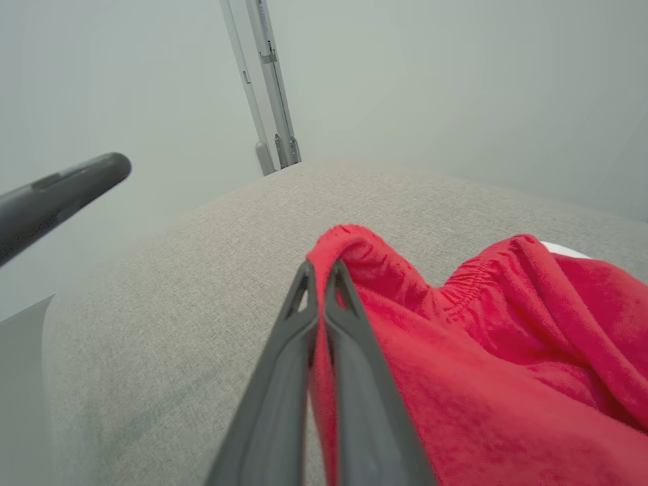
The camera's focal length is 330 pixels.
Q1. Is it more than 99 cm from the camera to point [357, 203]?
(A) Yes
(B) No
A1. B

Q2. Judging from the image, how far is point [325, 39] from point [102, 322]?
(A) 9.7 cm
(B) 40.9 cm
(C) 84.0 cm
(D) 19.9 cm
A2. C

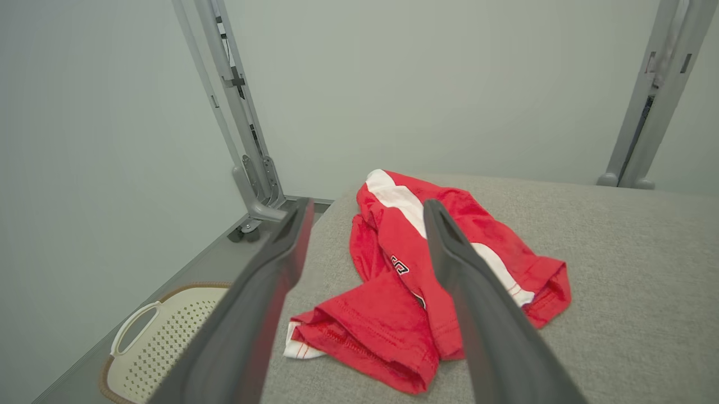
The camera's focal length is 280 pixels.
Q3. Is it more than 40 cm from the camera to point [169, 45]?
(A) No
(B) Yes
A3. B

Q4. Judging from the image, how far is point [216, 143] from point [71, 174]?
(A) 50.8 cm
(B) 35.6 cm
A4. B

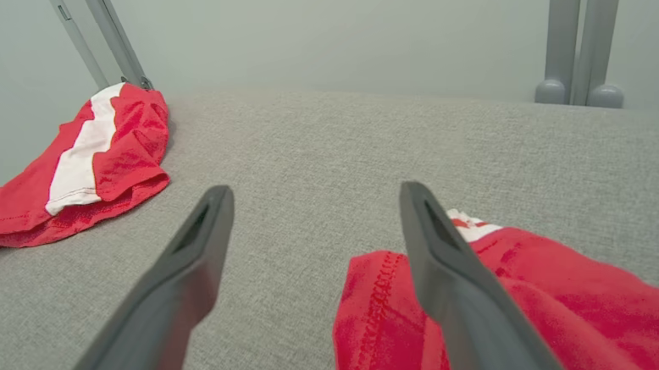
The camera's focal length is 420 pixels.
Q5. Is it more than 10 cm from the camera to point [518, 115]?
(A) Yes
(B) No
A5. A

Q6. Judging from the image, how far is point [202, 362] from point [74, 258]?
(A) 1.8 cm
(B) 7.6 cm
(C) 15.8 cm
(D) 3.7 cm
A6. C

